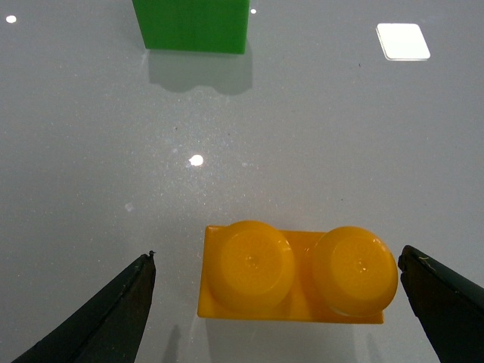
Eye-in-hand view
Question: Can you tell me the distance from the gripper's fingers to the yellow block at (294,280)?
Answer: The gap is 0.5 in.

